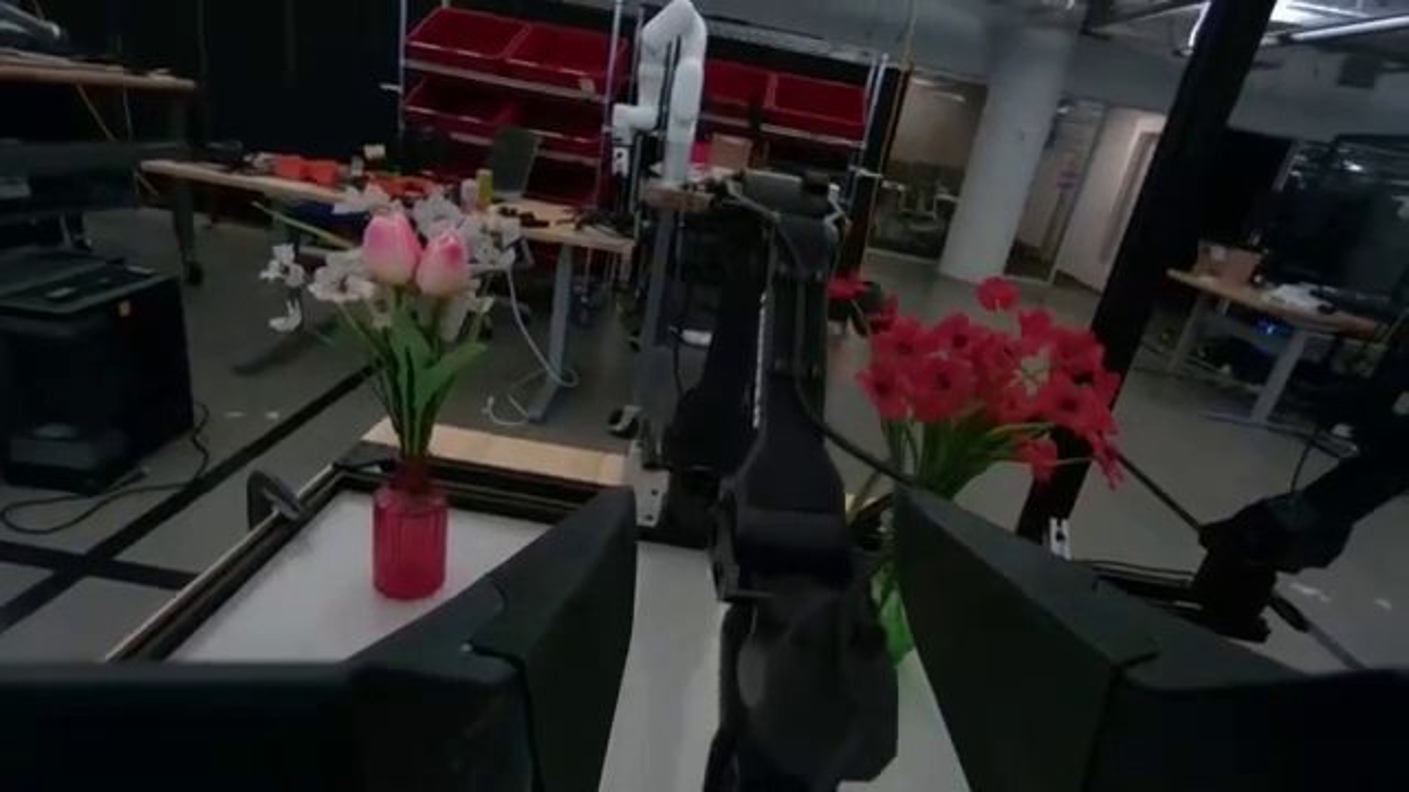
how wide would u say the red vase at pixel (408, 502) is
[centimeters]
5.6 centimeters

Judging by the image, how wide do you think the pink tulip bud at pixel (388, 238) is? [centimeters]
3.6 centimeters

Which sits in front relative to the camera, the red vase at pixel (408, 502) or the pink tulip bud at pixel (388, 238)?
The pink tulip bud

